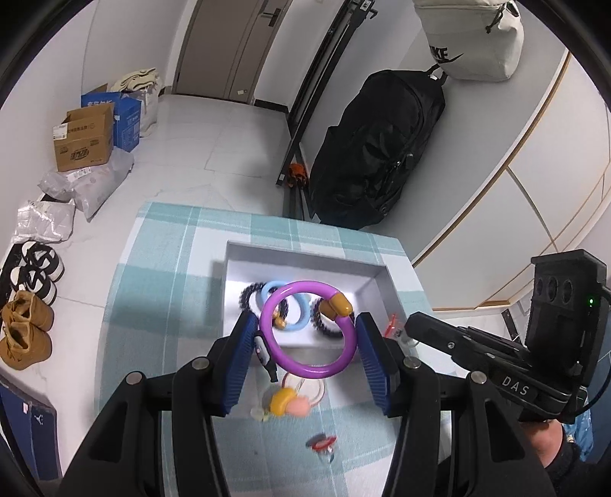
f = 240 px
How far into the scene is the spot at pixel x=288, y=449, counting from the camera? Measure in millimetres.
158 millimetres
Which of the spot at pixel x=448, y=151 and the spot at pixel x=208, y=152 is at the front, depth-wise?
the spot at pixel x=448, y=151
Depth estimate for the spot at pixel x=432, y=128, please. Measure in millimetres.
398 millimetres
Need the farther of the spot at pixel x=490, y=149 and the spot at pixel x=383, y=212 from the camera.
the spot at pixel x=383, y=212
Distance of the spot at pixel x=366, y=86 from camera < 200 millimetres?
no
